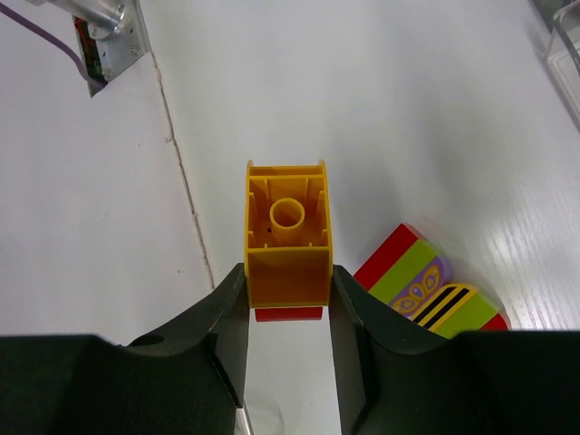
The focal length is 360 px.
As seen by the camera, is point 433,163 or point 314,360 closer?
point 433,163

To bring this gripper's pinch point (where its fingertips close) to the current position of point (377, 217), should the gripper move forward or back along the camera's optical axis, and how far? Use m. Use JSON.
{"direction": "forward", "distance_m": 0.183}

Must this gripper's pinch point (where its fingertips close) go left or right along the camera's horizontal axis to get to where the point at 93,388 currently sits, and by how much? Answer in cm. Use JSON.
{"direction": "left", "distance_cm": 1.8}

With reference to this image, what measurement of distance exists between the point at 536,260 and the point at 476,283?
1.85 inches

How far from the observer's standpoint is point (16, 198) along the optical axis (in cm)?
61.7

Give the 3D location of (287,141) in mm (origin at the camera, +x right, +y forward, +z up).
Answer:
(-9, 375, 84)

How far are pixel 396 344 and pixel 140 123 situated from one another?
0.49m

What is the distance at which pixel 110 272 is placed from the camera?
1.647ft

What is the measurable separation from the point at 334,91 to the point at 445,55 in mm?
103

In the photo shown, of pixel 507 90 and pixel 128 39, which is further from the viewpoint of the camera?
pixel 128 39

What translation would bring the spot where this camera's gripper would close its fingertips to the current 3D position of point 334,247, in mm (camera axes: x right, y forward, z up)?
(40, 203, -4)

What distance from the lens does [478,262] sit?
29.4 cm

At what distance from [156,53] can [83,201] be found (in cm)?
24.1

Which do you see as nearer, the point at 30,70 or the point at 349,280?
the point at 349,280

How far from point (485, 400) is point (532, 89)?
1.035 feet

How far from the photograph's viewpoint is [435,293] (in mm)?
273

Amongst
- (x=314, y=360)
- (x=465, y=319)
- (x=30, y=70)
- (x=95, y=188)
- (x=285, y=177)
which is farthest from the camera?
(x=30, y=70)

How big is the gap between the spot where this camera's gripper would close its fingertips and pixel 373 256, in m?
0.17

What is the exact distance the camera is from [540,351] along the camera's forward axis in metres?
0.03

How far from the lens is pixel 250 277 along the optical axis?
13.5 cm

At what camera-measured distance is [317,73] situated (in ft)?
1.18

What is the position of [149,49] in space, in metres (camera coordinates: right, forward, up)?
(-0.194, 0.465, 0.227)

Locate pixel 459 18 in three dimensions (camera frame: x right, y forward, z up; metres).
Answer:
(0.138, 0.298, 0.172)

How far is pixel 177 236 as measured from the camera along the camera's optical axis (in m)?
0.44

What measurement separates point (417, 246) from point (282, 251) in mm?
186

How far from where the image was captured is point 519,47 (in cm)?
27.8

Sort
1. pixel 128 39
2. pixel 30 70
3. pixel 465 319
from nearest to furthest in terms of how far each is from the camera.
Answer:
pixel 465 319, pixel 128 39, pixel 30 70
